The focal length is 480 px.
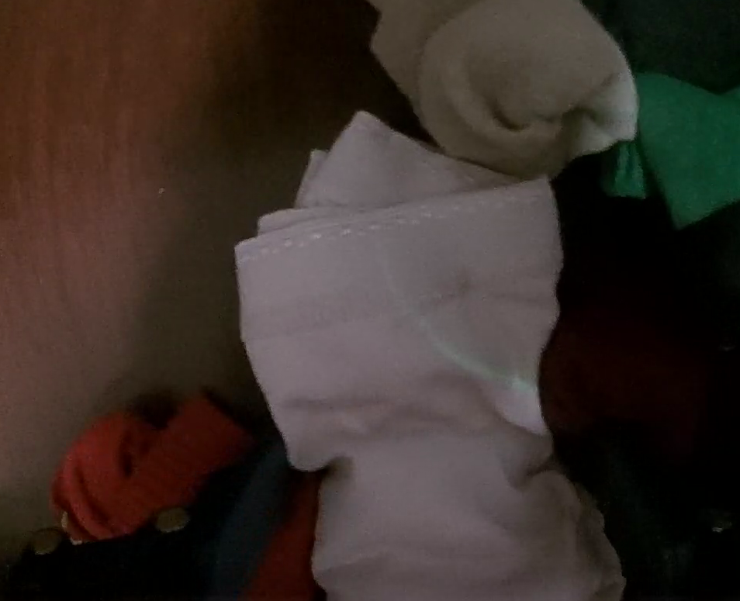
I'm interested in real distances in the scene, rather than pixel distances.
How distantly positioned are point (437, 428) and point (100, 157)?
0.352ft

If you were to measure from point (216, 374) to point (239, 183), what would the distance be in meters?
0.047

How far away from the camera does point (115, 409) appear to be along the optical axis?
112 mm

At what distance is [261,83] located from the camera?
4.37 inches

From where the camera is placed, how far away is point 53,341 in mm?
109

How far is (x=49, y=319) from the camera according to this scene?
0.357 ft

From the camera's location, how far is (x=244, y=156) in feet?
0.368

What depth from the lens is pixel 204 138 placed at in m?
0.111

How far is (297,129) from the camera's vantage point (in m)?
0.113

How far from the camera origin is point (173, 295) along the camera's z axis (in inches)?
4.42

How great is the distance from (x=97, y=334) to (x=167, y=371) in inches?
0.89

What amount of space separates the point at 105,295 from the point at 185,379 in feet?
0.101

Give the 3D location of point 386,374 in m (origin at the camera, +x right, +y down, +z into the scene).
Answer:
(0.003, 0.013, 0.085)

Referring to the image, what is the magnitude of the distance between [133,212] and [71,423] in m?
0.060

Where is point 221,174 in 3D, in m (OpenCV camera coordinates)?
(-0.038, -0.031, 0.112)

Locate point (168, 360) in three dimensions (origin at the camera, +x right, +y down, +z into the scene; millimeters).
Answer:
(-52, 15, 113)

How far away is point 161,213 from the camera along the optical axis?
4.37 inches

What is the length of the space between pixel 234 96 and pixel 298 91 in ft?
0.054
